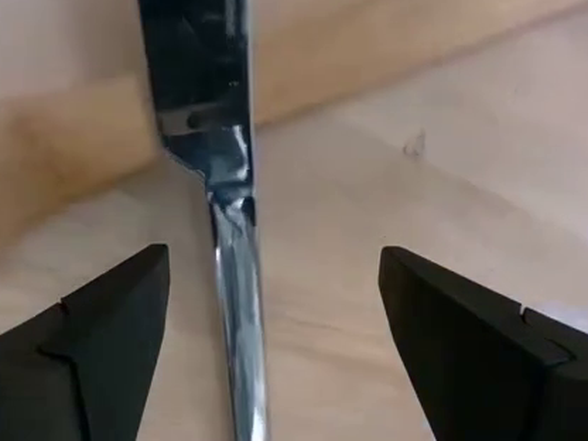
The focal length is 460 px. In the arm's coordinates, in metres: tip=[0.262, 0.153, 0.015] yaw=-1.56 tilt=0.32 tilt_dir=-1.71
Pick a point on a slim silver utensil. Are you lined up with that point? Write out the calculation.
Slim silver utensil: at (231, 231)
Spot straight below the gripper: (250, 239)
Error right in the picture ≈ -0.005 m
Error up in the picture ≈ 0.003 m
Picture right, in the arm's axes = (cos(yaw), sin(yaw)) = (cos(-1.56), sin(-1.56)) = (0.011, -1.000)
Picture up, in the arm's axes = (-sin(yaw), cos(yaw)) = (1.000, 0.011)
Move = error right * picture right + error up * picture up = -0.005 * (0.011, -1.000) + 0.003 * (1.000, 0.011) = (0.003, 0.005) m
New position = tip + move = (0.262, 0.153) + (0.003, 0.005) = (0.265, 0.158) m
Length of the move = sqrt(0.003^2 + 0.005^2) = 0.006 m
Lined up (within 0.02 m)? 0.006 < 0.02, so yes
